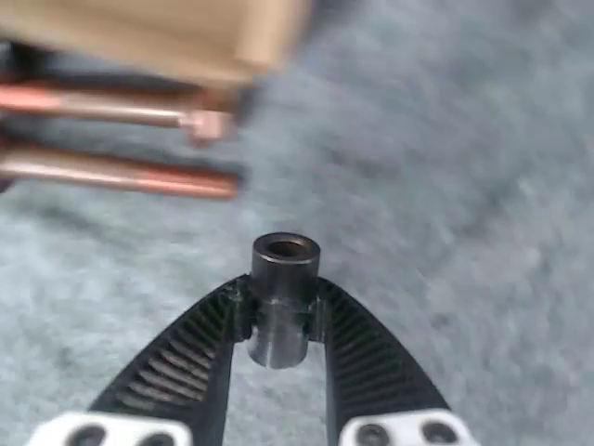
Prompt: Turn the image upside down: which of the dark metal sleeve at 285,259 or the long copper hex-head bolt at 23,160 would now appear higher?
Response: the dark metal sleeve

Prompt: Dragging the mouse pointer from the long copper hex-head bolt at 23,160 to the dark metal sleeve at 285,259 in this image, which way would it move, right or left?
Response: right

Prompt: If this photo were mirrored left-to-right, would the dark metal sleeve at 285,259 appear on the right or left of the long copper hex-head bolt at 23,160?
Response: left

